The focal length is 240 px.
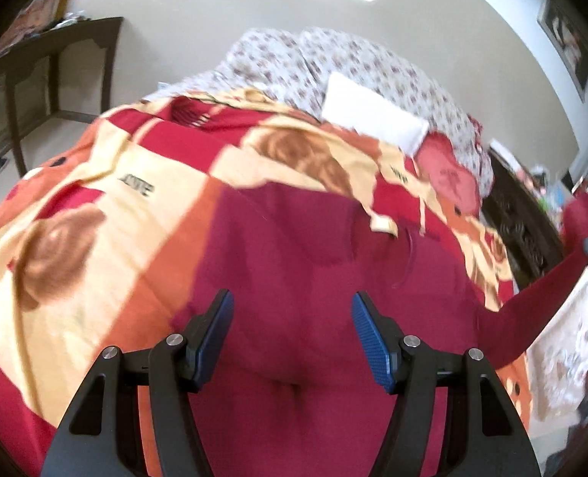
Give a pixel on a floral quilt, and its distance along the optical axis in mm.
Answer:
(333, 63), 671 mm

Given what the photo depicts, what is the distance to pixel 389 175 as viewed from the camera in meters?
0.47

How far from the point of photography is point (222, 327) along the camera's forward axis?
0.308 ft

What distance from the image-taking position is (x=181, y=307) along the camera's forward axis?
17.9 centimetres

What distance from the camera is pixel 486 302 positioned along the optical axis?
1.089 ft

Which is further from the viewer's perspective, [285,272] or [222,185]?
[222,185]

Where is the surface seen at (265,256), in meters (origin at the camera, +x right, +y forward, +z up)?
(-0.025, 0.207, -0.016)

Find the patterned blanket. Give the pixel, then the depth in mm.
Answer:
(104, 234), 168 mm

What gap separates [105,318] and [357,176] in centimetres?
42.7

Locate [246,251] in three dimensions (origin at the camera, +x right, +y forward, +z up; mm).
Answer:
(-41, 201, -11)

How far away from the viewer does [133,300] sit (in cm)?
16.0

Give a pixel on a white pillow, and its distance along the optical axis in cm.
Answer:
(371, 112), 69.7 cm

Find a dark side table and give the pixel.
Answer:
[55,66]

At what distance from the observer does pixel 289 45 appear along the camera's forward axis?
64.8cm

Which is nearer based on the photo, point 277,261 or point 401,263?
point 277,261

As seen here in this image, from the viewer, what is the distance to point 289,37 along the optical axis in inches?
25.21

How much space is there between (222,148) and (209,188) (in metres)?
0.06

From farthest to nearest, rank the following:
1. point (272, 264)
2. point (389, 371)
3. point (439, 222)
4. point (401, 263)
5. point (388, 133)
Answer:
point (388, 133)
point (439, 222)
point (401, 263)
point (272, 264)
point (389, 371)

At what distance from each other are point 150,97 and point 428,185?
31.30 inches

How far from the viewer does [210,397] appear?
0.14 meters

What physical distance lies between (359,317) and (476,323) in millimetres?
288
